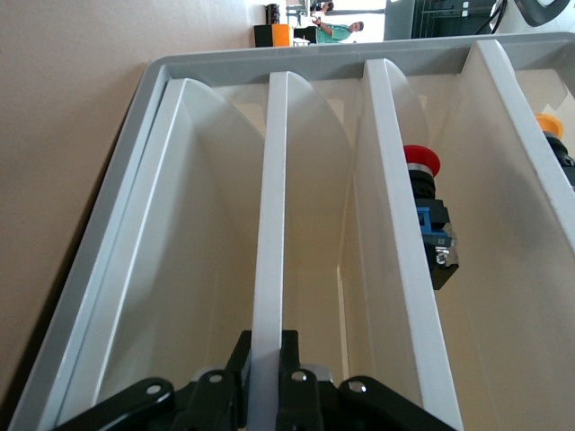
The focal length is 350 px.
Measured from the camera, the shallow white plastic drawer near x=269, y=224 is 16.8 cm away.
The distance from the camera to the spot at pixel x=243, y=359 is 13.4 cm.
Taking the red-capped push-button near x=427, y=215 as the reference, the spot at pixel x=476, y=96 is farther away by 3.6 cm.
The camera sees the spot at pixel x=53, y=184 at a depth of 15.1 cm.
